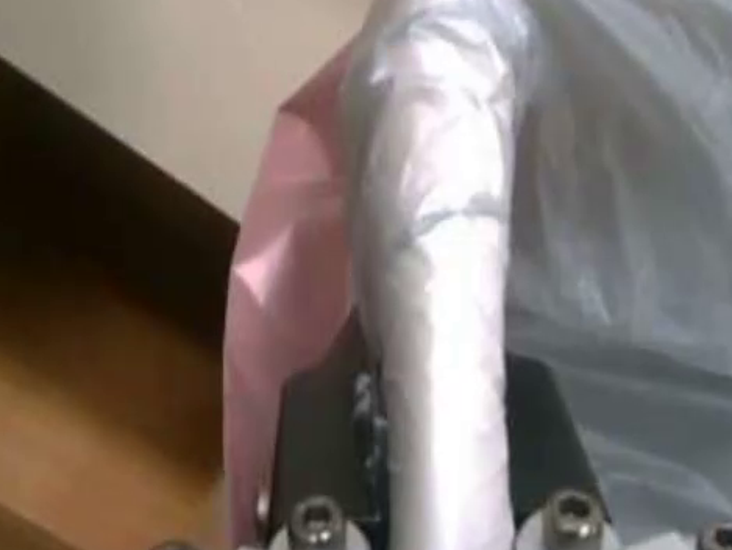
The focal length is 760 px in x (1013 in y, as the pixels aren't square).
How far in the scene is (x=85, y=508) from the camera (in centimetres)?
49.9

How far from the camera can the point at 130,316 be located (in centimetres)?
62.5

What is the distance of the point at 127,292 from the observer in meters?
0.64

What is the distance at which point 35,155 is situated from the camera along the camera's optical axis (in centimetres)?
66.8

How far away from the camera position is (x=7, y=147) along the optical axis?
639 millimetres

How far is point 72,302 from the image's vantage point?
59.6 centimetres

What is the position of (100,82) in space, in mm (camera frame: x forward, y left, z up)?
(345, 121, 65)

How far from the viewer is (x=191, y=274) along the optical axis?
27.49 inches

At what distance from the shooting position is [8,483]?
47.9 cm

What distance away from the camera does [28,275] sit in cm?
58.5
